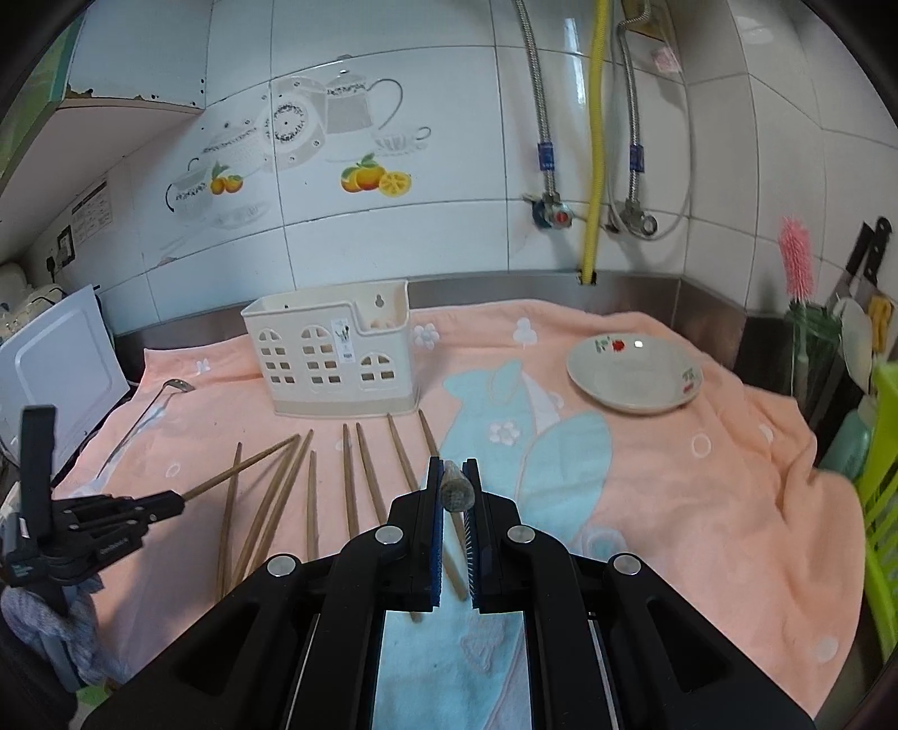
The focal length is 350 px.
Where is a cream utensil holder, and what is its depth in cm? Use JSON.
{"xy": [331, 353], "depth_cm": 35.7}
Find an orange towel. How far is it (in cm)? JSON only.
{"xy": [701, 506], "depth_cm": 22.9}
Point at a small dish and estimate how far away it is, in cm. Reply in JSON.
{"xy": [635, 377], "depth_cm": 41.5}
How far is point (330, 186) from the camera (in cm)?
41.6
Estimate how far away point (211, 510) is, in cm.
27.3
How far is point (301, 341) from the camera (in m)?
0.350
